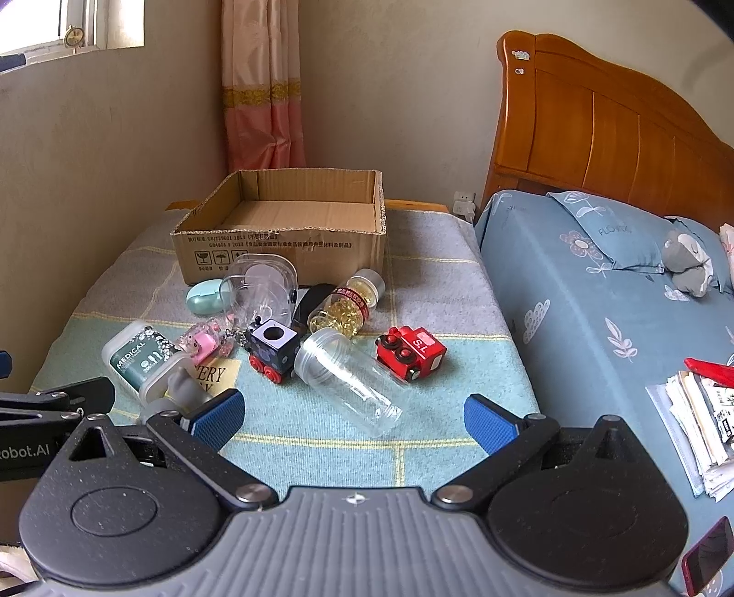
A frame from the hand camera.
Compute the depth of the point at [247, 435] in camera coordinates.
10.3 inches.

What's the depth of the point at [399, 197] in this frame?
52.2 inches.

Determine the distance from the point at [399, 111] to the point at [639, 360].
43.5 inches.

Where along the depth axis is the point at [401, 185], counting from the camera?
50.9 inches.

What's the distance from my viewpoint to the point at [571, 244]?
31.4 inches.

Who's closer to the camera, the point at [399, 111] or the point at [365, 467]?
The point at [365, 467].

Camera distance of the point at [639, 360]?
18.9 inches.

